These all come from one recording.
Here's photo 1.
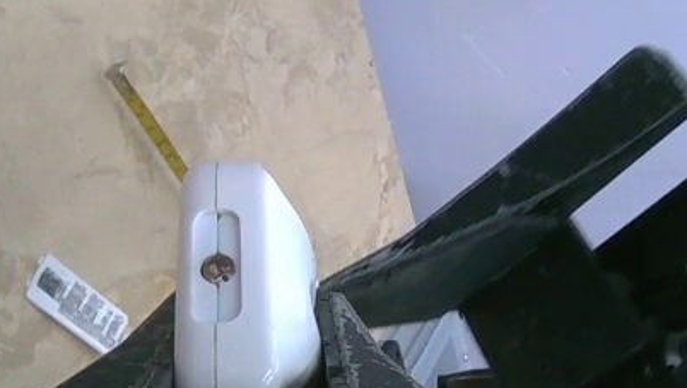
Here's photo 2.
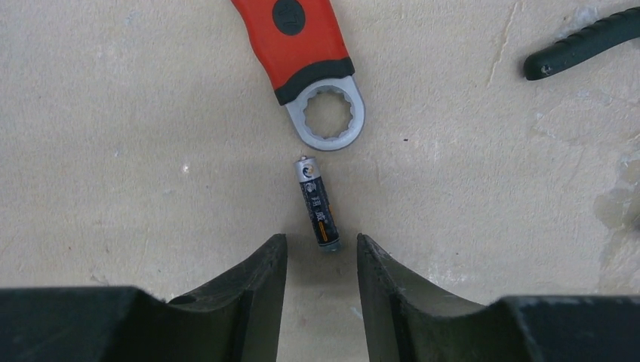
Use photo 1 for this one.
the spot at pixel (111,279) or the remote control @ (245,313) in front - the remote control @ (245,313)
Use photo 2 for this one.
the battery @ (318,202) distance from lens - 5.6 inches
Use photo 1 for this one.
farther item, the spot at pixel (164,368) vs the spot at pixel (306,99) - the spot at pixel (306,99)
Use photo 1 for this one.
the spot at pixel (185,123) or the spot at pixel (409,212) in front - the spot at pixel (185,123)
